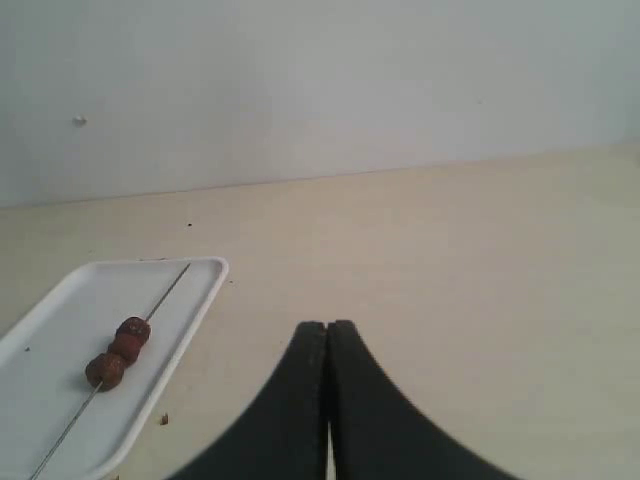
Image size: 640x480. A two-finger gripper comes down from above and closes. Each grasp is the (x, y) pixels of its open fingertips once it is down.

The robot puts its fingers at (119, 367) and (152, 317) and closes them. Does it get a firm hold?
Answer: No

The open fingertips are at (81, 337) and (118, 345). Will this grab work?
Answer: No

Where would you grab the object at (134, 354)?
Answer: [[89, 399], [150, 320]]

